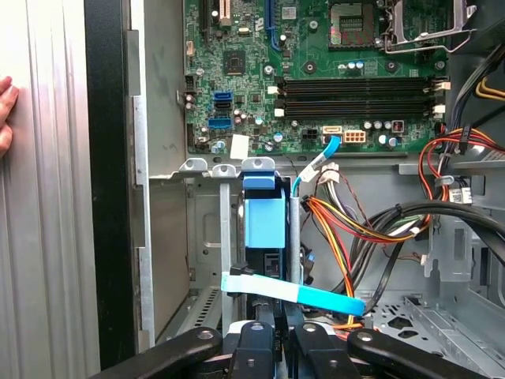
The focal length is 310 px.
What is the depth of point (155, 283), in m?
0.220
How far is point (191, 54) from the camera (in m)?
0.303
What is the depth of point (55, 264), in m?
0.347
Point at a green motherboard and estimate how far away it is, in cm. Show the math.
Pixel: (249, 47)
Edges: (185, 77), (442, 77)
Size in the image = 442 - 185 = 257 px
Actual size: about 23.8 cm
Depth = focal length * actual size / size in the image = 310 * 23.8 / 257 = 28.7 cm
